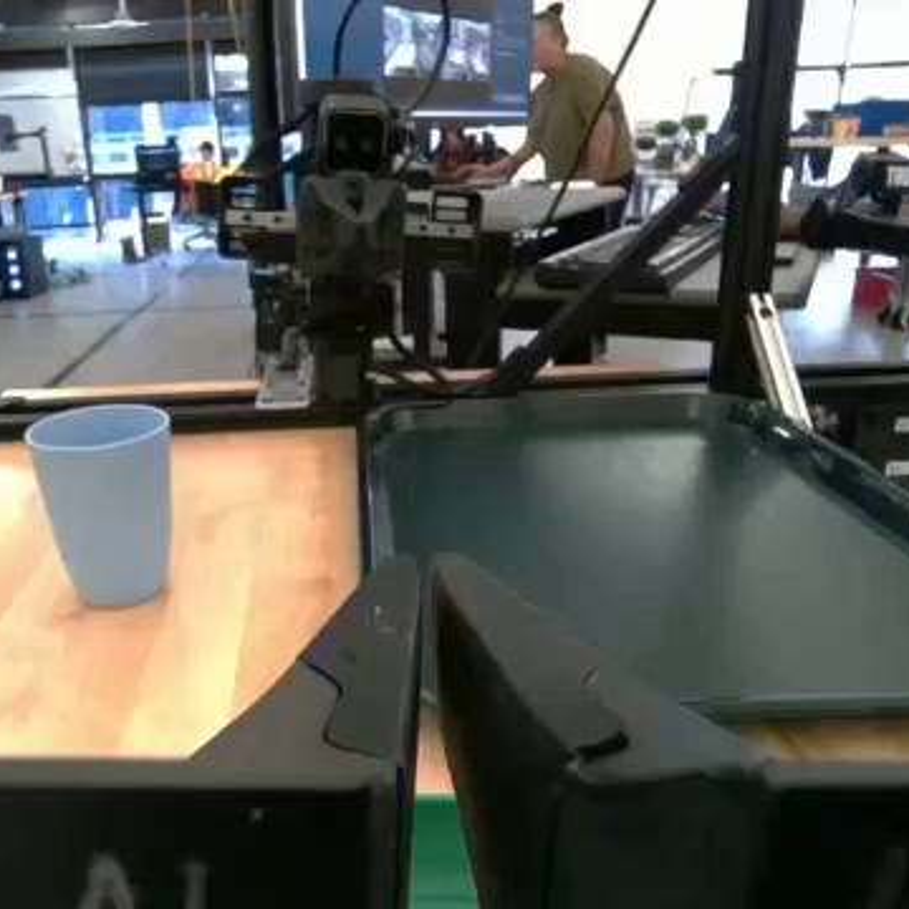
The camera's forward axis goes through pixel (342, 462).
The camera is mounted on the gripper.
**Question:** Roughly where is the blue cup relative to the camera, in cm? Use x right, y down, z forward for the axes and give x, y, z.
**Answer:** -13.0, 4.4, 45.7

